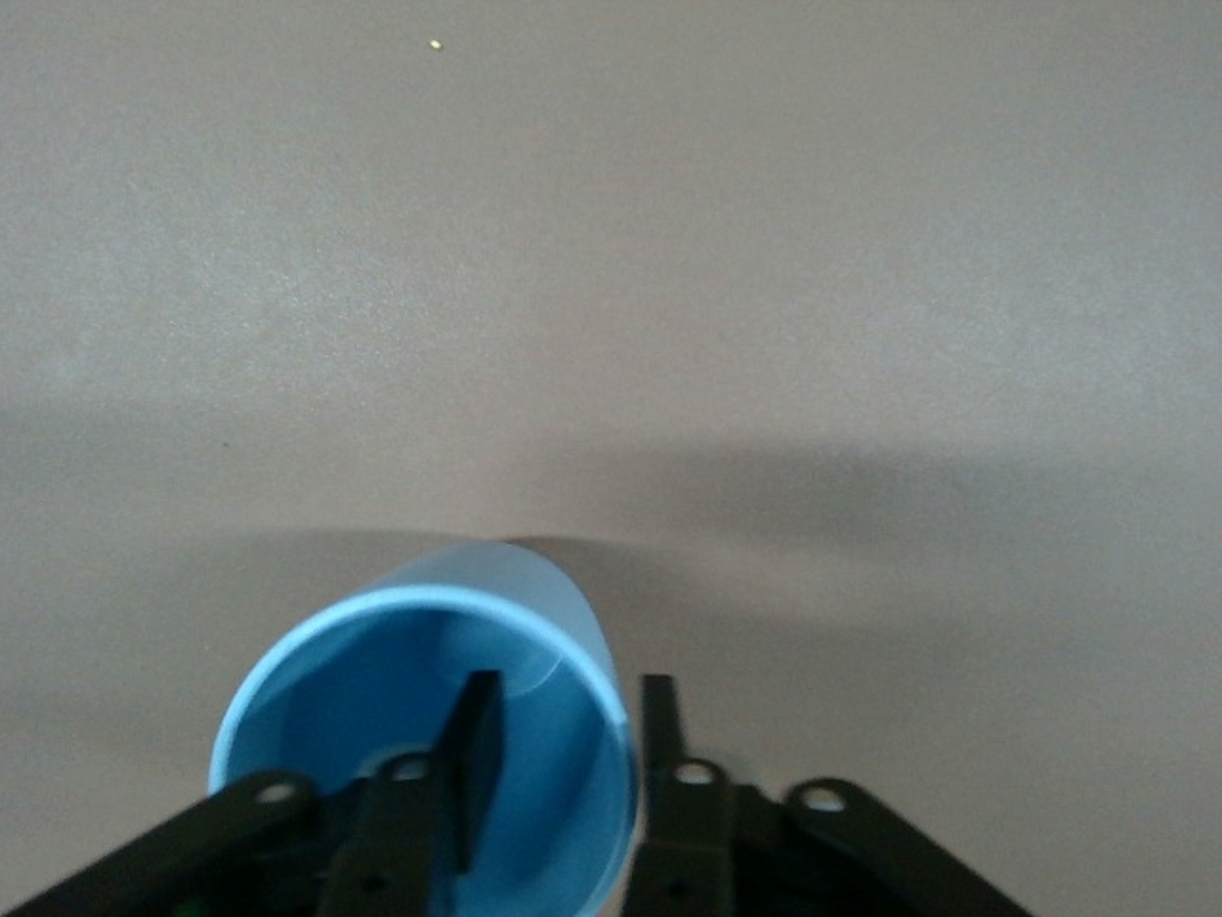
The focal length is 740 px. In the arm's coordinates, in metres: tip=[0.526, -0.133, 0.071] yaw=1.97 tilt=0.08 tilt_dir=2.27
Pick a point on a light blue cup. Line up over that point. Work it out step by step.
Light blue cup: pixel (358, 686)
Spot straight below the gripper: (567, 654)
Gap right in the picture ~ -0.053 m
Gap up in the picture ~ 0.005 m, after correcting for the viewing angle (in raw pixels, the point is below the landing spot)
Picture right, in the arm's axes = (cos(yaw), sin(yaw)) = (cos(1.97), sin(1.97)) = (-0.389, 0.921)
Picture up, in the arm's axes = (-sin(yaw), cos(yaw)) = (-0.921, -0.389)
Move = gap right * picture right + gap up * picture up = -0.053 * (-0.389, 0.921) + 0.005 * (-0.921, -0.389) = (0.016, -0.051) m
New position = tip + move = (0.526, -0.133) + (0.016, -0.051) = (0.542, -0.184) m
Length of the move = sqrt(0.016**2 + (-0.051)**2) = 0.053 m
Lined up before moving (within 0.02 m)? 0.053 >= 0.02, so no
